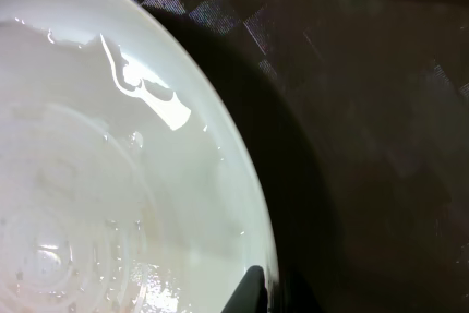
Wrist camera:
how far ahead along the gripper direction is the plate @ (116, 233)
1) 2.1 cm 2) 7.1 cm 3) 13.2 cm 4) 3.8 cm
1) 2.1 cm
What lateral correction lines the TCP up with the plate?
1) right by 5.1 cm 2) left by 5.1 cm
2) left by 5.1 cm
